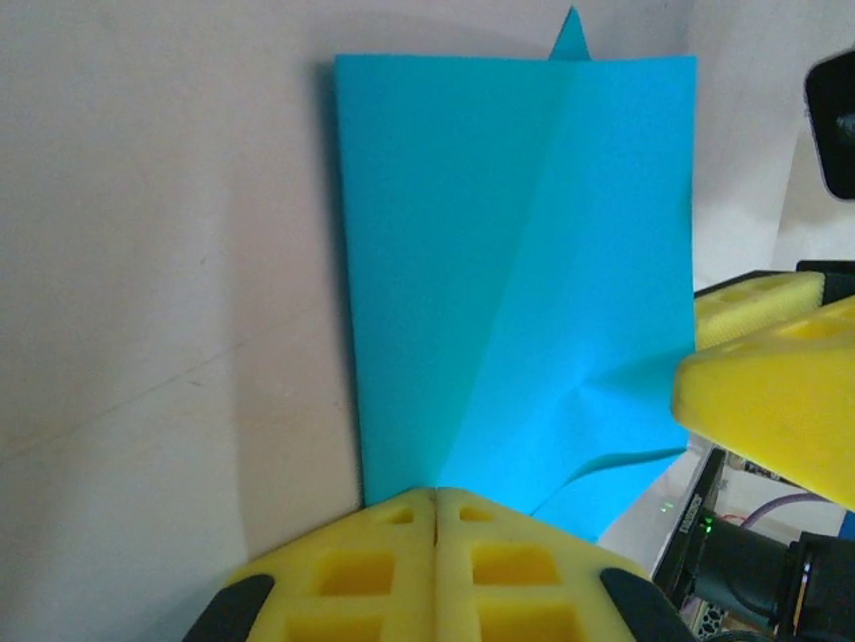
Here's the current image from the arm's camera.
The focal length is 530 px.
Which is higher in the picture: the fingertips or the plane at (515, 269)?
The plane at (515, 269) is higher in the picture.
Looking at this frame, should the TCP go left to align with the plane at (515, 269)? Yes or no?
No
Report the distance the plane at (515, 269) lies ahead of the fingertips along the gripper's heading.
20 mm in the pointing direction.
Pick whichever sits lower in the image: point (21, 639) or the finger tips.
In the image, point (21, 639) appears lower than the finger tips.
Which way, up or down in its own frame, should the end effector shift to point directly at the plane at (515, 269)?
It's up in the gripper's frame.
